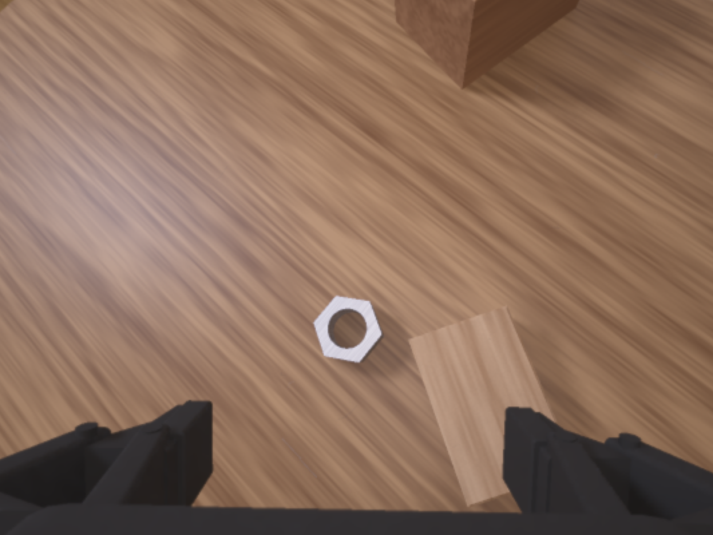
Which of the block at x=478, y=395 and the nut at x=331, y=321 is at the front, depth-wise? block
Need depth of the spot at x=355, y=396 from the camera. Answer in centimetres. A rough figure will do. 18
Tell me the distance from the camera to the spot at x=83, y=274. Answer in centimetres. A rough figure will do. 22
